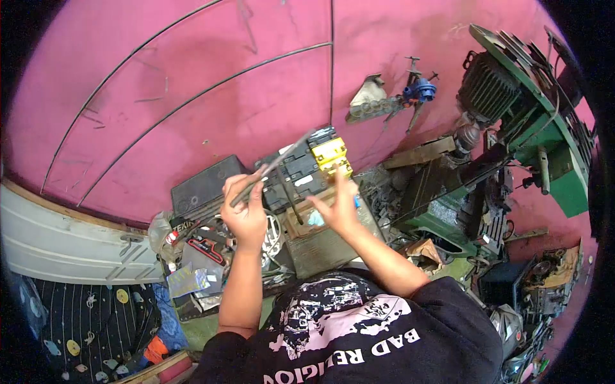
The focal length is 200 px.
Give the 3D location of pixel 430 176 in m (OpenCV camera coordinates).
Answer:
(0.802, -0.101, 1.042)

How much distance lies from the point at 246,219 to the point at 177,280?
692mm

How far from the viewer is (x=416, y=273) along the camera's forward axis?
357 mm

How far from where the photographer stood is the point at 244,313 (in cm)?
33.3

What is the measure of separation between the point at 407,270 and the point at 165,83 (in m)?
0.651

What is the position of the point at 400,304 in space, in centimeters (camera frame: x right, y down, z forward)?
(15.9, 18.1, 25.5)

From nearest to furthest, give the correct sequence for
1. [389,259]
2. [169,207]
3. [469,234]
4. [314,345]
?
[314,345]
[389,259]
[169,207]
[469,234]

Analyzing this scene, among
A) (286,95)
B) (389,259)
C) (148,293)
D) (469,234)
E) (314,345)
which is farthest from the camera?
(148,293)

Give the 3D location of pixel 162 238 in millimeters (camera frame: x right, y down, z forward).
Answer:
(-659, 217, 747)

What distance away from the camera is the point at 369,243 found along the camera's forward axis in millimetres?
400

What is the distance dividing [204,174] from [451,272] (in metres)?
1.995

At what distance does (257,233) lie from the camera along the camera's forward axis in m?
0.311

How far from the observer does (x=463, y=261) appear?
1250mm

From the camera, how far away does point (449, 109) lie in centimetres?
144.6

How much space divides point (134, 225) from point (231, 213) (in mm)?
813

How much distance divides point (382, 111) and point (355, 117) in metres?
0.109

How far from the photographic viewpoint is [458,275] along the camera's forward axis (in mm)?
1258

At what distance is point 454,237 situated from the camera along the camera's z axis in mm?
941

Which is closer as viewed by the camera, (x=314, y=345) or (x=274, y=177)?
(x=314, y=345)

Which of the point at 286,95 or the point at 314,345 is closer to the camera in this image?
the point at 314,345

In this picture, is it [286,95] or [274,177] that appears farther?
[274,177]

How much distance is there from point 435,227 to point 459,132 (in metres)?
1.033

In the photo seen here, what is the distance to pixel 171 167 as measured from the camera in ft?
1.932
